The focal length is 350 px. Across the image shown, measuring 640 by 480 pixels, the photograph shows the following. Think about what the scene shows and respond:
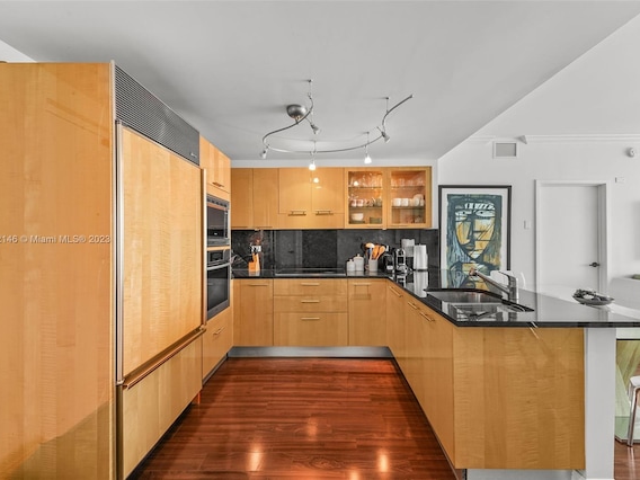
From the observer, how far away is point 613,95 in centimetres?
311

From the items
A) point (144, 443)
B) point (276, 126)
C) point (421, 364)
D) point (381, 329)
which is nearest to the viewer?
point (144, 443)

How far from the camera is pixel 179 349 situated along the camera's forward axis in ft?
7.23

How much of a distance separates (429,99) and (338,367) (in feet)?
8.53

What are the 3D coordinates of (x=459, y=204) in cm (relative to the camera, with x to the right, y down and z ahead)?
(175, -45, 438)

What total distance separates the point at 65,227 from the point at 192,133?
1.18 m

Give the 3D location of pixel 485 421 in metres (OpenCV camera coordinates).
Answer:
(0.80, 0.88, 1.68)

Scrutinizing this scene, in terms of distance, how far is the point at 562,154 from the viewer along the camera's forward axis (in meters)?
4.31

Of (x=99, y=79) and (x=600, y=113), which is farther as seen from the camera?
(x=600, y=113)

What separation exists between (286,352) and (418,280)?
1706 mm

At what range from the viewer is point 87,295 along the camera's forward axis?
5.28 ft

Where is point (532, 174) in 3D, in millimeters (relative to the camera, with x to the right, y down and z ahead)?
(2653, -822, 4331)

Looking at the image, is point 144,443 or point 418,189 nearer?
point 144,443

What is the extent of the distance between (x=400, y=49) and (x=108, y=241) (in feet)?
5.66

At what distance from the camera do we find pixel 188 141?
2466 mm

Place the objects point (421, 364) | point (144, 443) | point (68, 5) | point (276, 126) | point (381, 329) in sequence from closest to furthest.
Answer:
point (68, 5) < point (144, 443) < point (421, 364) < point (276, 126) < point (381, 329)

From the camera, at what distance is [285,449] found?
2170 millimetres

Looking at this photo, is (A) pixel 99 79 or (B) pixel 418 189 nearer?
(A) pixel 99 79

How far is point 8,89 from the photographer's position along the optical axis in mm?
1598

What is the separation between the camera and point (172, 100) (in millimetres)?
2529

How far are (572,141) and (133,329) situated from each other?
16.6 feet

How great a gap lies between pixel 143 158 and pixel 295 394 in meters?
2.15

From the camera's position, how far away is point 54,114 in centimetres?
160
